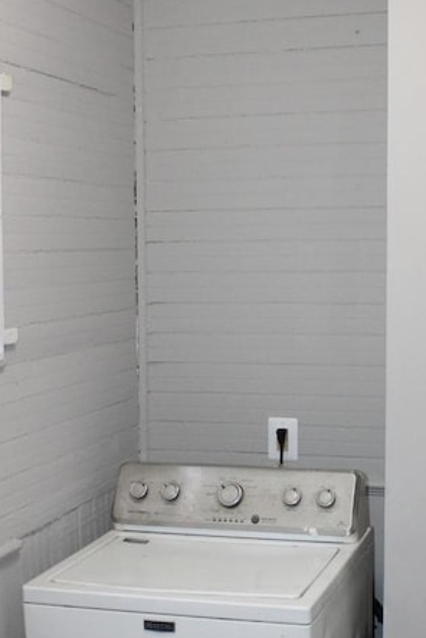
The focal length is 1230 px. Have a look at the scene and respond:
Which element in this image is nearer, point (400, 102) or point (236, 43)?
point (400, 102)

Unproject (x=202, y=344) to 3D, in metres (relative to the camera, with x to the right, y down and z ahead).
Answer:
(-0.03, 0.08, 3.63)

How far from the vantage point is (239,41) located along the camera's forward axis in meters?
3.56

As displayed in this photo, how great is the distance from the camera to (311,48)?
350 centimetres

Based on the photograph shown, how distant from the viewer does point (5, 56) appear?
290 cm

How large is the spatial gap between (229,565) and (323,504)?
1.11 ft

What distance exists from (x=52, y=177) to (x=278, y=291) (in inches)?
30.3

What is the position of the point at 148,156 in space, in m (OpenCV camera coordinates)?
(-0.19, -0.47, 3.67)

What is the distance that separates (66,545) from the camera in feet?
10.5

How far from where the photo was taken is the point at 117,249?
11.6ft

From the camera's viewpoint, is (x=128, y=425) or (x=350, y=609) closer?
(x=350, y=609)

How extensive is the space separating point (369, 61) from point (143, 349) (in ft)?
3.40

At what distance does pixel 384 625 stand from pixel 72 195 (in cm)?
136

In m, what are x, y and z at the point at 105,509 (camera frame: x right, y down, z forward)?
(-0.30, 0.53, 3.43)

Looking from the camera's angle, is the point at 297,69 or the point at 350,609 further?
the point at 297,69

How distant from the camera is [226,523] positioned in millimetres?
3162

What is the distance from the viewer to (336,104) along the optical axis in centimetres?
349

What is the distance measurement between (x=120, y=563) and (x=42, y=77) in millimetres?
1199

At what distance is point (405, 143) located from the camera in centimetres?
292

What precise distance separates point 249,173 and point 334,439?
80 centimetres

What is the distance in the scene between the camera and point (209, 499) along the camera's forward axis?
3.21 m
